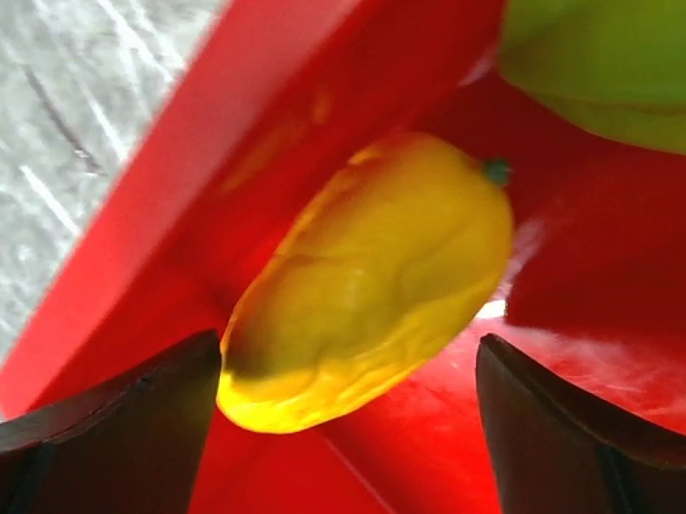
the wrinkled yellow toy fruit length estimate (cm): 9
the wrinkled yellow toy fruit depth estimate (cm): 12
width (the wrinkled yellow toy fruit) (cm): 5
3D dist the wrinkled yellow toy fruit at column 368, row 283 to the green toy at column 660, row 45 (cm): 7
